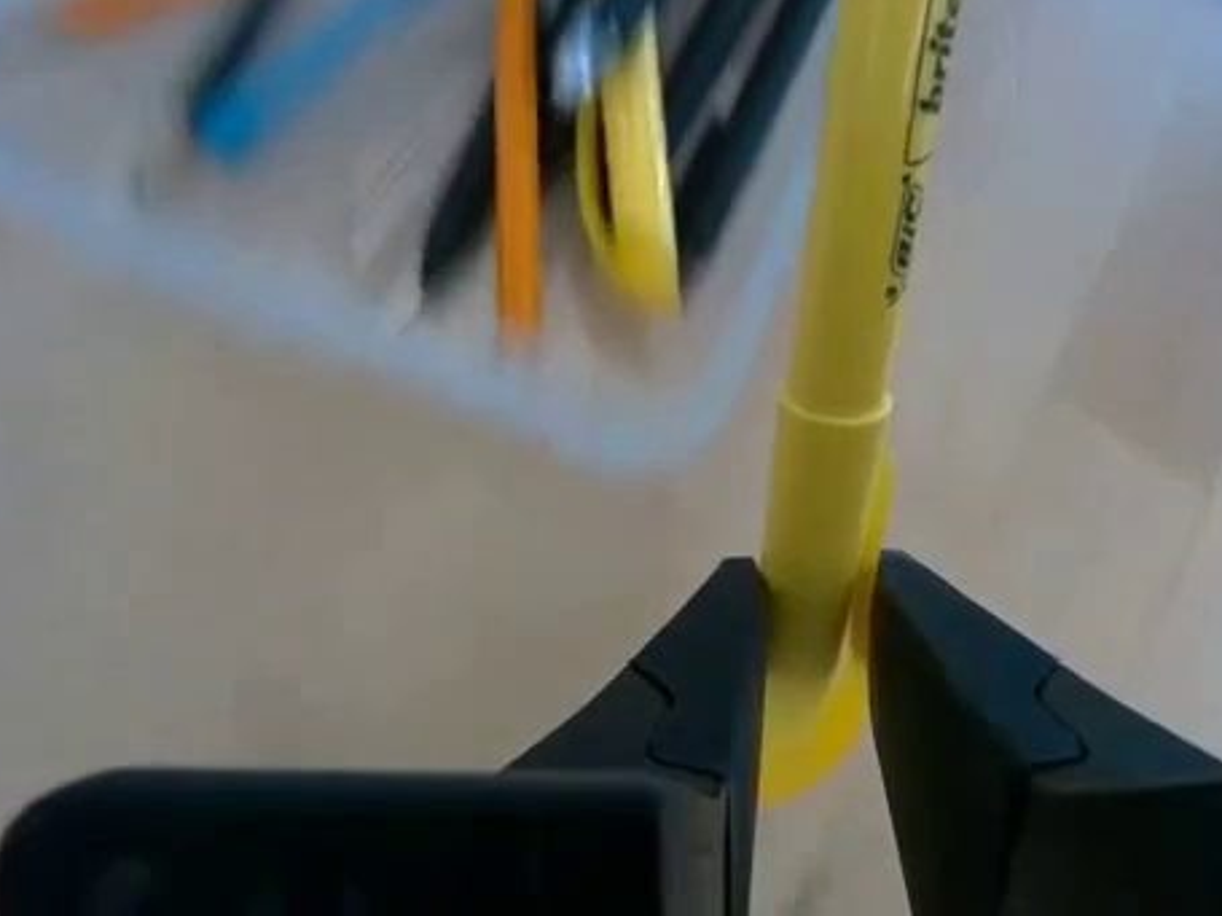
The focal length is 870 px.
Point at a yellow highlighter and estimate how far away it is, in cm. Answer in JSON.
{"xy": [629, 240], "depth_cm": 16.0}
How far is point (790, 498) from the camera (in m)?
0.097
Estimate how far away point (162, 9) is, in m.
0.162
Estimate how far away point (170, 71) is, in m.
0.159
